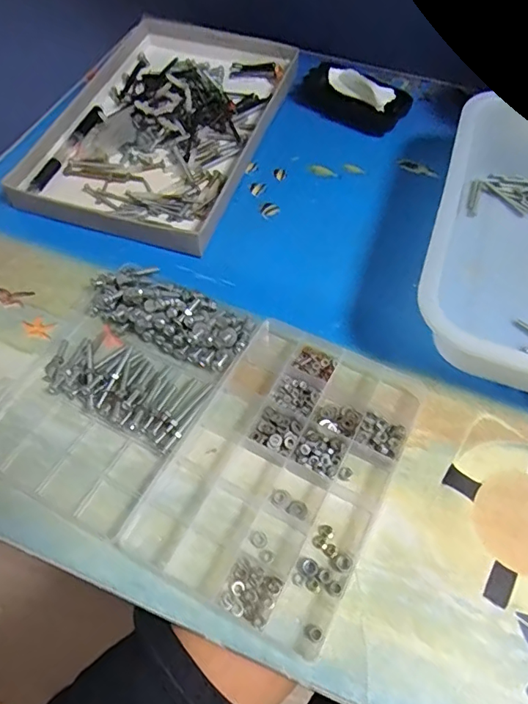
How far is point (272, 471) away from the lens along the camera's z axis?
333 mm

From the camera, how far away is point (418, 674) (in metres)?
0.276

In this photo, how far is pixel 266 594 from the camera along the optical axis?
0.292 metres

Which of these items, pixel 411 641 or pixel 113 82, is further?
pixel 113 82

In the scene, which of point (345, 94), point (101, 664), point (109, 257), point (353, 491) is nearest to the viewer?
point (353, 491)

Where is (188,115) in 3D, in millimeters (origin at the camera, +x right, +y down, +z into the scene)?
(-76, -237, 502)

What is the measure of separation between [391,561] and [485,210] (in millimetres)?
323

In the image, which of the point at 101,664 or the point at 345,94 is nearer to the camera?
the point at 101,664

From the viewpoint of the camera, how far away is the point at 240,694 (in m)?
0.323

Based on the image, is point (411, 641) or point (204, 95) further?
point (204, 95)

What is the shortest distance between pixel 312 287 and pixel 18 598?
665 millimetres

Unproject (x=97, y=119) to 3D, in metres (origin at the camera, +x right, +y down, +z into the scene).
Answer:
(-0.169, -0.236, 0.510)

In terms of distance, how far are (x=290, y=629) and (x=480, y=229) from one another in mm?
356

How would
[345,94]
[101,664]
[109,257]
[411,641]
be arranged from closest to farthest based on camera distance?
[411,641]
[101,664]
[109,257]
[345,94]

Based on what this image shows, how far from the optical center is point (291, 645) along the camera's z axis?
28.0 cm

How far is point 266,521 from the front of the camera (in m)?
0.316

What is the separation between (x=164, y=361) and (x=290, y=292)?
12.1 centimetres

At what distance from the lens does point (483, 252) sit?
0.422 metres

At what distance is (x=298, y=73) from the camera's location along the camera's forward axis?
1.733 feet

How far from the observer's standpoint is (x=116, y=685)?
0.338 meters

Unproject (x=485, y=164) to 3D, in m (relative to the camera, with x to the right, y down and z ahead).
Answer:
(0.212, -0.179, 0.479)

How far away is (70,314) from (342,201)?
264 mm

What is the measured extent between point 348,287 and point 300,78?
0.849 ft
